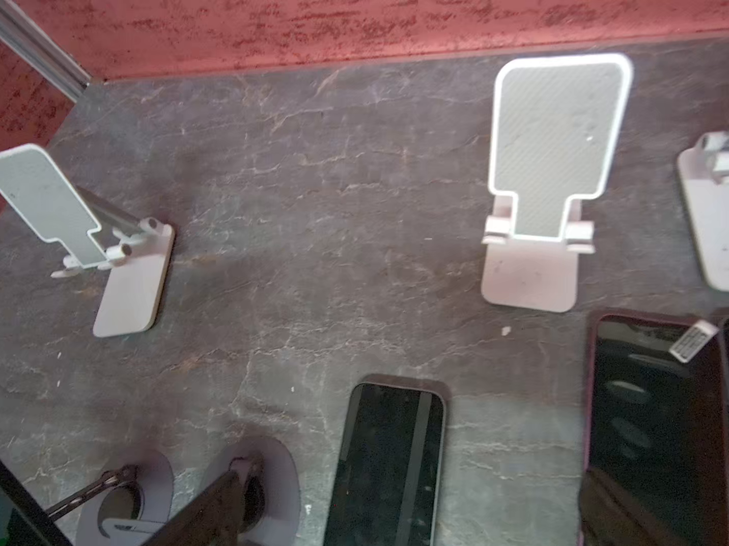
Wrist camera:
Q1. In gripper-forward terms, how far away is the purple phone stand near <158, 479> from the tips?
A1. Close to 11.8 cm.

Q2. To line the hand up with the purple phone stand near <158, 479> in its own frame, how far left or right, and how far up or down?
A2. Shift 19.6 cm left and 15.1 cm down.

